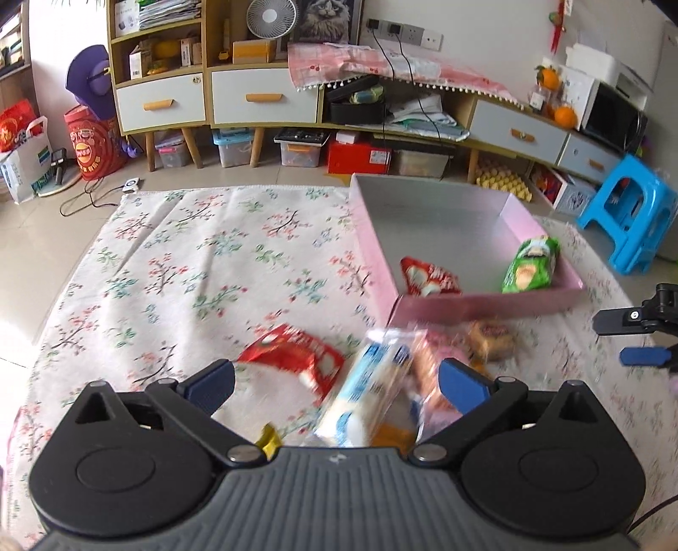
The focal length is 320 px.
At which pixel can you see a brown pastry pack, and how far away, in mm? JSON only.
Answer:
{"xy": [490, 339], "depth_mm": 251}

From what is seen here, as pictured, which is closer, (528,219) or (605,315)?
(605,315)

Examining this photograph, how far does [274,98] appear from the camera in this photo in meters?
0.878

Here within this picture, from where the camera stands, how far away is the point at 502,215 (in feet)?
1.413

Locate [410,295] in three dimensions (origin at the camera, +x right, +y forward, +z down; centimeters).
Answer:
(6.3, 26.3, 0.6)

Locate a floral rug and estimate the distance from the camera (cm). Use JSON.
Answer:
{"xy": [191, 262], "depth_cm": 30.3}

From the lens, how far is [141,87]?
2.542 feet

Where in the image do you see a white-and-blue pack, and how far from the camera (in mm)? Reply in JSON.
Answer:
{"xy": [369, 390], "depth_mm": 207}

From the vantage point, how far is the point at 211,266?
0.987ft

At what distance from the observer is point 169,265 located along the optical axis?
30.0cm

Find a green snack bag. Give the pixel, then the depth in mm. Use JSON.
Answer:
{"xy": [530, 265], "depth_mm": 293}

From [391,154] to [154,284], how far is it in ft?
3.443

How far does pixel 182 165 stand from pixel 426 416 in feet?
4.124

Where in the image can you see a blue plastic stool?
(632,212)

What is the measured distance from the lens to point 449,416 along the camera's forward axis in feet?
0.613

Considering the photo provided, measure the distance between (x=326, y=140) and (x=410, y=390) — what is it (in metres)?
1.001

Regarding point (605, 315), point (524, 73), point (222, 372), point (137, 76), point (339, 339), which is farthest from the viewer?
point (524, 73)

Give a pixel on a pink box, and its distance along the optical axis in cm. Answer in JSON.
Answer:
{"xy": [487, 304], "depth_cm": 26.4}

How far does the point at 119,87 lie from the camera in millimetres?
752

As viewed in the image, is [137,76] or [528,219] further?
[137,76]

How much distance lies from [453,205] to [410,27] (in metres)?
1.038

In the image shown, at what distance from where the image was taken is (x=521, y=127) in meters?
0.939

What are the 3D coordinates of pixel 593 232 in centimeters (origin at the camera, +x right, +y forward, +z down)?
(121.6, 110.6, -26.7)
